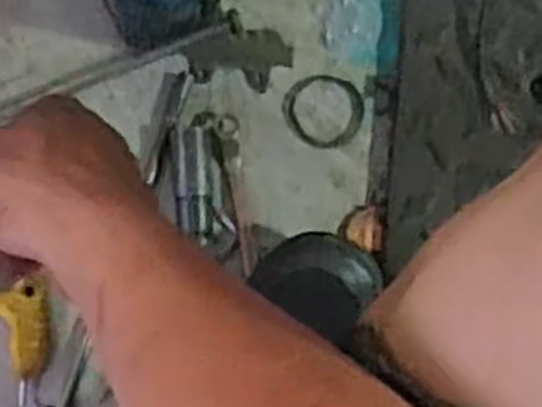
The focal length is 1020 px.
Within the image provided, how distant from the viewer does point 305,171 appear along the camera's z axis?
710 mm

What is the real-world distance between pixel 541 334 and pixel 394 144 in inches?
17.32

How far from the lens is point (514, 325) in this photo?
28.8 centimetres

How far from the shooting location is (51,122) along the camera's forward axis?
44.7cm

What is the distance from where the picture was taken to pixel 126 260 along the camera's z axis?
1.197ft

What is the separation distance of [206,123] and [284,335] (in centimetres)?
39.4

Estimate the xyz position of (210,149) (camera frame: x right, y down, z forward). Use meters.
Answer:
(-0.041, -0.037, 0.690)

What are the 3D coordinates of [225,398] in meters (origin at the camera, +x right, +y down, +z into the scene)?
(-0.013, 0.056, 0.293)

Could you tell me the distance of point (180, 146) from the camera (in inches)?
26.70

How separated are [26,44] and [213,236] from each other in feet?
0.614

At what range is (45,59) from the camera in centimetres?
69.5

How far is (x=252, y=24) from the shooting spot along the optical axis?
712 millimetres

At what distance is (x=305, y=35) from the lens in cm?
71.7

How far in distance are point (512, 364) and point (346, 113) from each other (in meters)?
0.441

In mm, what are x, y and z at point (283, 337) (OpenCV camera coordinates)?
(3, 41, 317)

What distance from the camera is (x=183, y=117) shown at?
0.696 meters
